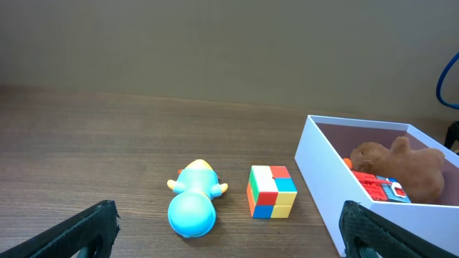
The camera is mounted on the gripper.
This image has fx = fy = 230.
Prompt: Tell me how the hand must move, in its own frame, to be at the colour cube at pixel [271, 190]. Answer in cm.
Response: 5.0 cm right, 11.7 cm down, 15.0 cm forward

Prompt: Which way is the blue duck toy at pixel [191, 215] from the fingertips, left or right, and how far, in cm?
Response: 4.0 cm left

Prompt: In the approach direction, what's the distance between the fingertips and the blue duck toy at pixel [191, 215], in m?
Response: 0.111 m

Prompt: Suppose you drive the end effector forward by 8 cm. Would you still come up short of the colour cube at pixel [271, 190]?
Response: yes

